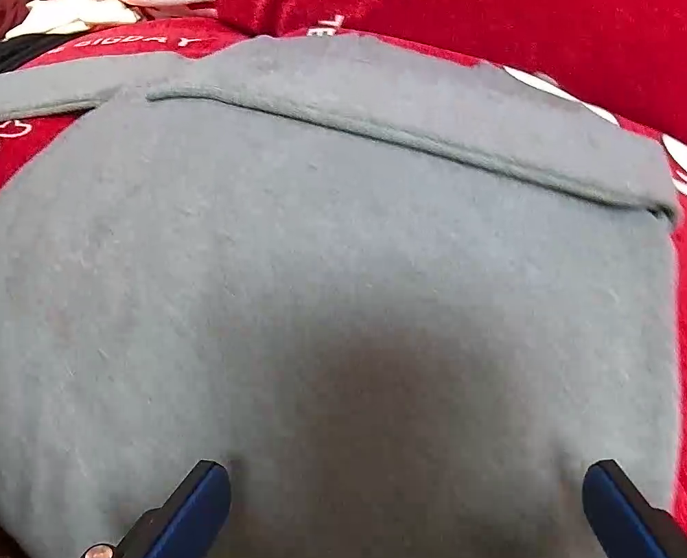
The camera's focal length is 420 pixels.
What's the distance from my viewpoint to the spot at (88, 513), in meters?
=> roughly 0.103 m
Would you say the spot at (273, 349) sits under 0.091 m away from the camera?
=> no
Tell me the distance from the viewpoint to the spot at (417, 46). Answer in meters.
=> roughly 0.407 m
depth of the spot at (393, 243)
Answer in meters.
=> roughly 0.175 m
Judging from the image, how far is the spot at (375, 352) from the spot at (273, 349), in meters?
=> roughly 0.035 m
Work out which of the spot at (375, 352) and the spot at (187, 38) is closer to the camera.
=> the spot at (375, 352)
So how far away from us is the spot at (303, 441) in this picture, in meters?
=> roughly 0.121 m
In three-dimensional space, how far apart are the spot at (393, 243) and the spot at (303, 441), in meters?
=> roughly 0.090 m
